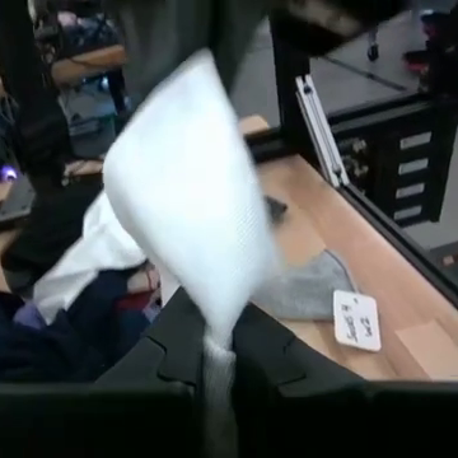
estimated 3D distance, the paper tag near x=356, y=317 to the white cloth near x=222, y=340:
11.1 inches
the paper tag aperture needed:
1.4 inches
the white cloth z-depth:
3.3 inches
